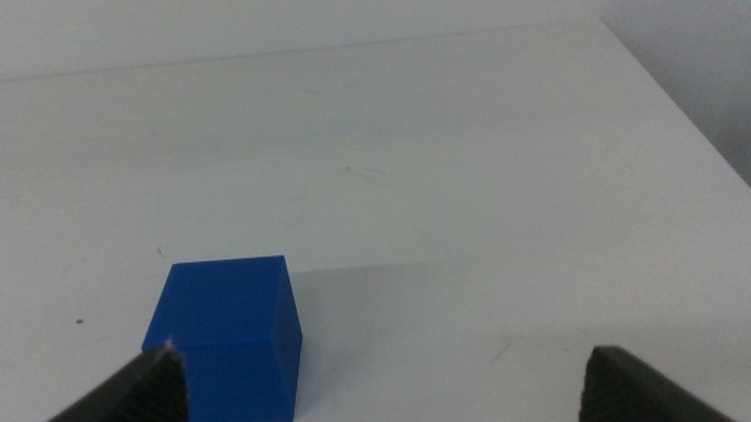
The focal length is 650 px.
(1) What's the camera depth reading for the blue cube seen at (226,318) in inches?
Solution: 10.1 inches
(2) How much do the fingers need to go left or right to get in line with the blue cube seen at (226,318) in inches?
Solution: 2.1 inches to the left
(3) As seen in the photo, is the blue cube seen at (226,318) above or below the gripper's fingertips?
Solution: above
